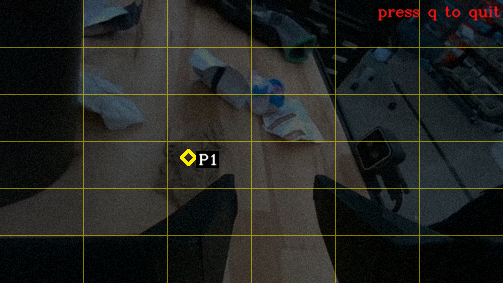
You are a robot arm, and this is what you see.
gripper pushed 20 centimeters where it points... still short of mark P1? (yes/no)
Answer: no
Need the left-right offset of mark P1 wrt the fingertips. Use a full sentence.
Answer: The lateral shift required before the jaws line up with mark P1 is 7.0 centimeters to the left.
